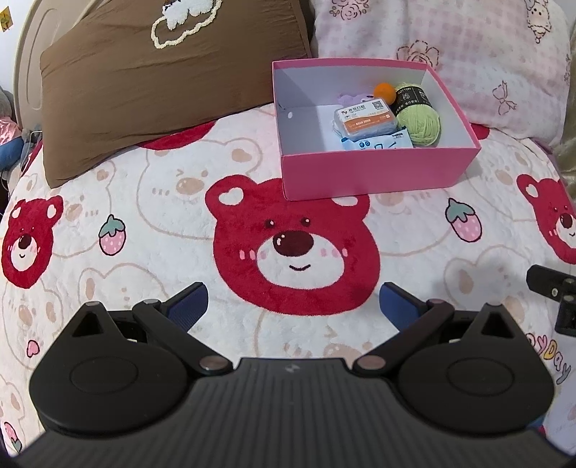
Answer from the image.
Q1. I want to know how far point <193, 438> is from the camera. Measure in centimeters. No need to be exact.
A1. 4 cm

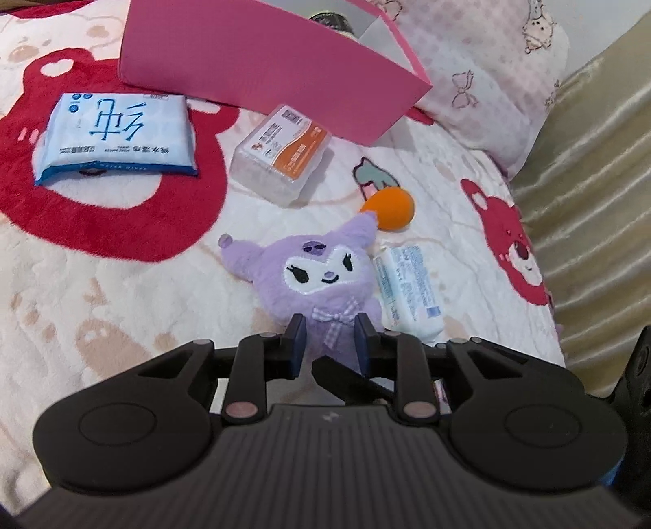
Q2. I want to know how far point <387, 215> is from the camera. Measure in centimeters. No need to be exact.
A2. 27 cm

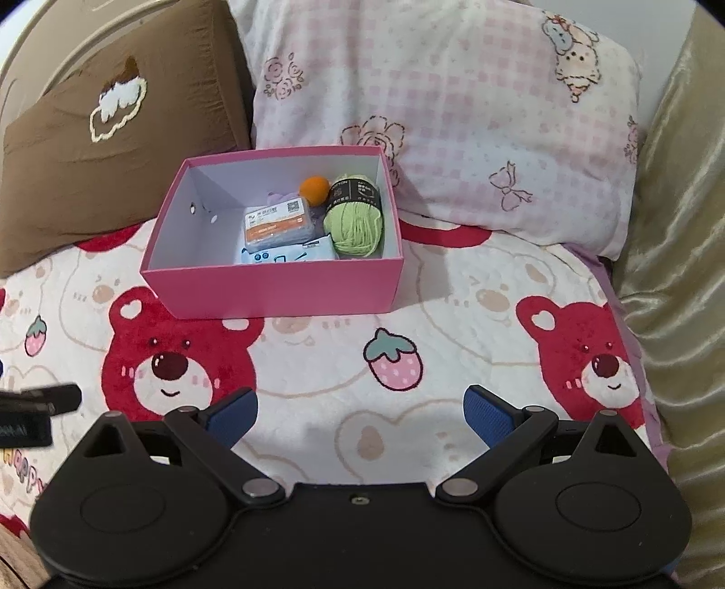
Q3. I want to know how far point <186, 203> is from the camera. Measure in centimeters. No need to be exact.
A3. 42 cm

